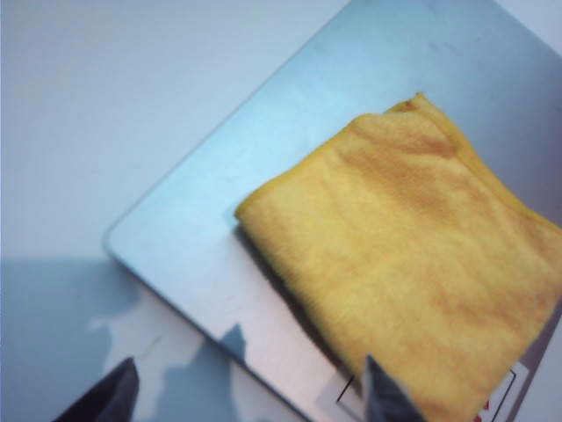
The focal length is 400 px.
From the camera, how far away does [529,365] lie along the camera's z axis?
0.751ft

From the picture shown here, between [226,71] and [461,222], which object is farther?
[226,71]

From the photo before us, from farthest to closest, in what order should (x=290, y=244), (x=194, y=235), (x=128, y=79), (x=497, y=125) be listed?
(x=497, y=125) > (x=128, y=79) > (x=194, y=235) > (x=290, y=244)

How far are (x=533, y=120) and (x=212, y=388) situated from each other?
0.897ft

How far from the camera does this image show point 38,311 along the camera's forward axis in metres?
0.20

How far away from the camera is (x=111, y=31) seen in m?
0.25

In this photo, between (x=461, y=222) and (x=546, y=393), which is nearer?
(x=461, y=222)

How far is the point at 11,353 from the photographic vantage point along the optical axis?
0.624 feet

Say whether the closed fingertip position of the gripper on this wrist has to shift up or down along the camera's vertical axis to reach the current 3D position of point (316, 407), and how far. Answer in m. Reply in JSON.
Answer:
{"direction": "down", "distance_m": 0.057}

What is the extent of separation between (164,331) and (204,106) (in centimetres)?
13.4

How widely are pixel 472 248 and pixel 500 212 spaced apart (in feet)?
0.10

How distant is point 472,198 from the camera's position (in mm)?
220

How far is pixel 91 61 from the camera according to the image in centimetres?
24.0

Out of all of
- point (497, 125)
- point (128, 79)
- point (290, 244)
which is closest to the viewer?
point (290, 244)

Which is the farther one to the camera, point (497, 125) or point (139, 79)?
point (497, 125)

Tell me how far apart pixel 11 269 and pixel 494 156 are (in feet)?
0.95

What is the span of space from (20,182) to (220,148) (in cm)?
10.7

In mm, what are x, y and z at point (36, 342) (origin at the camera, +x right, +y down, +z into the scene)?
(-122, 63, 194)

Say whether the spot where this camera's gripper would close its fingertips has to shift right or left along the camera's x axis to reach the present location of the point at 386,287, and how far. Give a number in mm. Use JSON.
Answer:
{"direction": "right", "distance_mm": 57}

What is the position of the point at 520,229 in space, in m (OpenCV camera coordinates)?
(0.123, 0.009, 0.212)

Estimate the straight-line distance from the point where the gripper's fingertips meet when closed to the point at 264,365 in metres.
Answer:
0.11

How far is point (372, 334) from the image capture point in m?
0.18

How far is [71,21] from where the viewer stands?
0.24 metres

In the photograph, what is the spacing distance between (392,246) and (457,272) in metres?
0.03

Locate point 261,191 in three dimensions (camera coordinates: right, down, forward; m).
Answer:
(-0.013, -0.010, 0.185)

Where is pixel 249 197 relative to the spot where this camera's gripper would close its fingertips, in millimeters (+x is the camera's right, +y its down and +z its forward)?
(-9, -45, 91)

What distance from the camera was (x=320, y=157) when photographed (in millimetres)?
208
